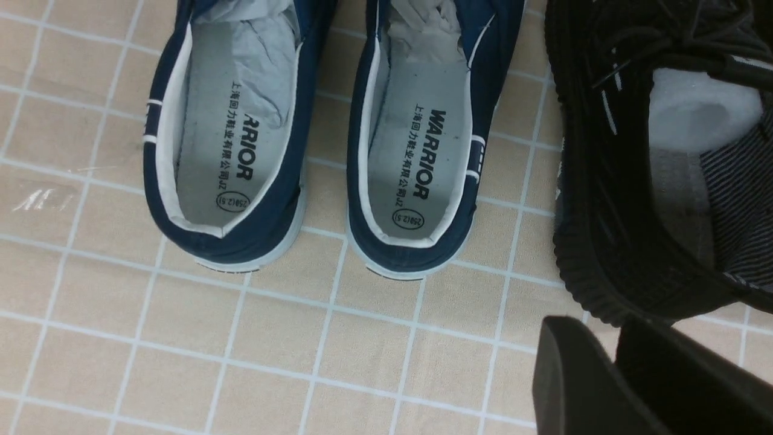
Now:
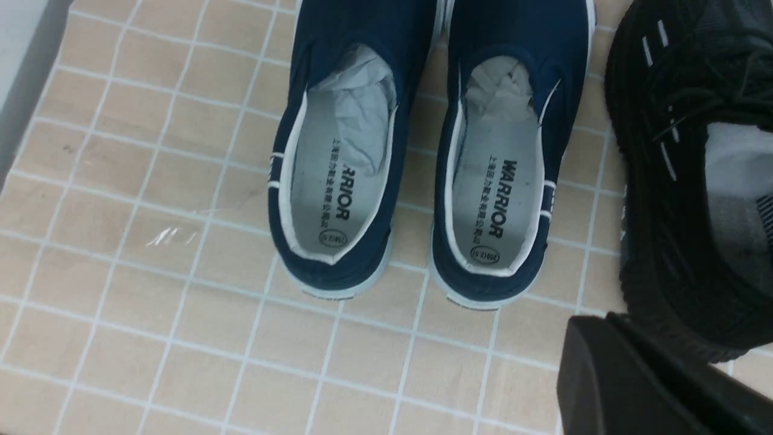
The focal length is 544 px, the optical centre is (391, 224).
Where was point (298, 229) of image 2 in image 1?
[184, 193]
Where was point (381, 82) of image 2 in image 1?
[285, 13]
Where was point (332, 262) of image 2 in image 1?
[220, 235]
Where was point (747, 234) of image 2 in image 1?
[688, 192]
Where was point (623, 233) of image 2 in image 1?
[558, 192]
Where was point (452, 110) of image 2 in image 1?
[368, 50]
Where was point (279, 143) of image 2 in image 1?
[157, 88]
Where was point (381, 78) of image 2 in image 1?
[285, 8]
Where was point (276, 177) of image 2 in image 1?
[153, 130]
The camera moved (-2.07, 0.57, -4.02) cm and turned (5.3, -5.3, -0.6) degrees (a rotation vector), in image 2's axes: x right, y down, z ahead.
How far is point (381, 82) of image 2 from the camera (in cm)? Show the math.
Same point in image 1: (285, 13)
Lens distortion: small
Corrected for the turn = (285, 13) rotated by (-5.3, 5.3, 0.6) degrees = (341, 71)
Parallax in x = 341 - 381 = -40 px
Pixels from centre = 341 - 391 = -50 px
Depth = (focal length · move right - pixels from centre · move ahead) / parallax = (544 · (-2.07) - (-50) · (-4.02)) / (-40) = (-1126.08 - 201) / (-40) = -1327.08 / (-40) = 33.2 cm
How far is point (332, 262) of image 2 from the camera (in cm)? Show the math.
Same point in image 1: (220, 235)
Lens distortion: small
Corrected for the turn = (220, 235) rotated by (-5.3, 5.3, 0.6) degrees = (273, 283)
Parallax in x = 273 - 332 = -59 px
Pixels from centre = 273 - 391 = -118 px
Depth = (focal length · move right - pixels from centre · move ahead) / parallax = (544 · (-2.07) - (-118) · (-4.02)) / (-59) = (-1126.08 - 474.36) / (-59) = -1600.44 / (-59) = 27.1 cm
